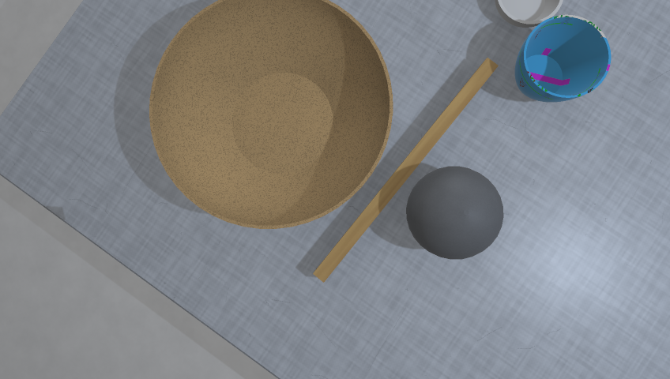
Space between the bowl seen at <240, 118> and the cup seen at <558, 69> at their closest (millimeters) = 97
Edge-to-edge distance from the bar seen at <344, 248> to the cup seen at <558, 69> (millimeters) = 12
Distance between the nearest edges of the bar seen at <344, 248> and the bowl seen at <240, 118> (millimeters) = 24
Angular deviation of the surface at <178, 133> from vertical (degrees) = 36
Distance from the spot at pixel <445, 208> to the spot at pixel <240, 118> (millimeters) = 179
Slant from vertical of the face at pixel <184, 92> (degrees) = 39
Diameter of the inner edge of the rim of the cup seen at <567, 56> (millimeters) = 57
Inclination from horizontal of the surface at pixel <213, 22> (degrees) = 69
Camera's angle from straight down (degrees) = 5
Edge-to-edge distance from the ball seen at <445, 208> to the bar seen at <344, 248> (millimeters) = 9
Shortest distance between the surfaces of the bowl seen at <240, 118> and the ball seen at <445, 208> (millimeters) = 33
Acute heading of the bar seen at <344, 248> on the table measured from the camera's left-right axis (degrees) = 51
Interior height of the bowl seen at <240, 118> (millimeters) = 50
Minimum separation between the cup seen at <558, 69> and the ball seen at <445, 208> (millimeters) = 72
